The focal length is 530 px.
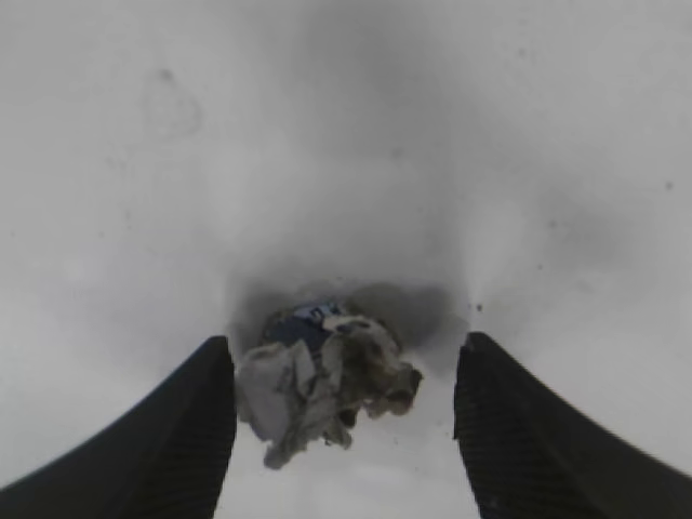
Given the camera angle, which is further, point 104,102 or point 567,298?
point 567,298

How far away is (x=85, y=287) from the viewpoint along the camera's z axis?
118 millimetres

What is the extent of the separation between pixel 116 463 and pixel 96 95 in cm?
6.4

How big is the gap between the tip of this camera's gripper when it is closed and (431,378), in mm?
26

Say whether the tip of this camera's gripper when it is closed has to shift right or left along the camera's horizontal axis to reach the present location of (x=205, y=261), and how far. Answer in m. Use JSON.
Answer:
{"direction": "left", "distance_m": 0.030}

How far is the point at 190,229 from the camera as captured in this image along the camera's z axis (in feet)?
0.366

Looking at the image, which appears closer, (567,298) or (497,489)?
(497,489)

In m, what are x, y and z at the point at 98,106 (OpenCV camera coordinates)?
(-0.046, -0.025, 0.100)

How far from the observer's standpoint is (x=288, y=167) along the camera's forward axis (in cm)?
10.5

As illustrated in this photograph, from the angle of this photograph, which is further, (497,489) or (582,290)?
(582,290)

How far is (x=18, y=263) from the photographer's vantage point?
115 mm

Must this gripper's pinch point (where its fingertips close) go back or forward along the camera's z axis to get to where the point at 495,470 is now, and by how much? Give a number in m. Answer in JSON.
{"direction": "back", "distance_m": 0.026}

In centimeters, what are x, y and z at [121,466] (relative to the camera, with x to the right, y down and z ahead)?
(-3.0, 3.0, 7.1)

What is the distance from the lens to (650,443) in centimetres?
14.3

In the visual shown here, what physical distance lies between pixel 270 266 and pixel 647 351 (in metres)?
0.092

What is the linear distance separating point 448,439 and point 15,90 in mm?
126

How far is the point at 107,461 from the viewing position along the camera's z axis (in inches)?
2.86

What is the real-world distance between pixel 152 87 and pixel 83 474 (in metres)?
0.065

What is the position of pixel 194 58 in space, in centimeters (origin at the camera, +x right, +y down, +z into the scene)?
(-2.8, -3.2, 9.6)

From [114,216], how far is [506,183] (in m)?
0.081

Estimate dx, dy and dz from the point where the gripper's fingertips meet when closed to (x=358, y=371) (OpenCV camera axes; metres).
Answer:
(0.003, 0.002, -0.011)

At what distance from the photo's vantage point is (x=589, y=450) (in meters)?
0.074

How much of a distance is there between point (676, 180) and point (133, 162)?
108 millimetres

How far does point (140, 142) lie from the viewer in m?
0.103

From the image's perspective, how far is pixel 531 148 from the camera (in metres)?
0.104
